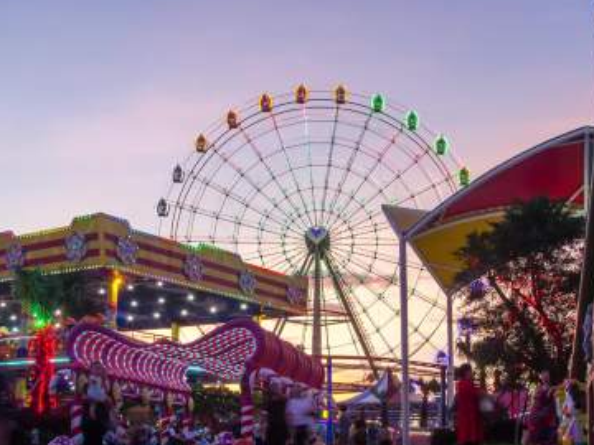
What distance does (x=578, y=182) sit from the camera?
28.8 metres

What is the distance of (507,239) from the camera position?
22.0 m

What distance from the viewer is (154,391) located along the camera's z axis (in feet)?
84.1

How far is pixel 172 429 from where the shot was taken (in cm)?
2192

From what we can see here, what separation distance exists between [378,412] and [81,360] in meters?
25.9

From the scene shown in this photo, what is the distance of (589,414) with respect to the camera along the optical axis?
13.0ft

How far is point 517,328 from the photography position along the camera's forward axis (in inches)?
850

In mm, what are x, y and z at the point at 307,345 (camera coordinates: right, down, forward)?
(576, 6592, 49077)

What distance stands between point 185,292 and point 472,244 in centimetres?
2208

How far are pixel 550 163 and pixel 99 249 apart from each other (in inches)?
700

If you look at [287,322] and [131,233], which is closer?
[131,233]

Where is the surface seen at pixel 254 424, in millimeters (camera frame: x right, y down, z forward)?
(-926, 4452, 20109)

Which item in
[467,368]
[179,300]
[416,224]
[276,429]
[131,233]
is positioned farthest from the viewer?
[179,300]

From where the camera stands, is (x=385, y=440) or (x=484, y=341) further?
(x=385, y=440)

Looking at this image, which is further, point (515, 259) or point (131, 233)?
point (131, 233)

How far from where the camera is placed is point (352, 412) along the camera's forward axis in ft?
123

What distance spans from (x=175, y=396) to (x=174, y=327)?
2008 cm

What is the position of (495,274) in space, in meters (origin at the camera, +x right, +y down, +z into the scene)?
(4.74, 1.24, 21.87)

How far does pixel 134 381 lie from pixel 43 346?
5.67 meters

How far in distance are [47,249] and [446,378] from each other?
16962 millimetres

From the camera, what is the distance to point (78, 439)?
17.9m

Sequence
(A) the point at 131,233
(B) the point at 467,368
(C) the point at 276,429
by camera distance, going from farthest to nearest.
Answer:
(A) the point at 131,233 → (C) the point at 276,429 → (B) the point at 467,368

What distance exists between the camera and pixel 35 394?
25.9 m
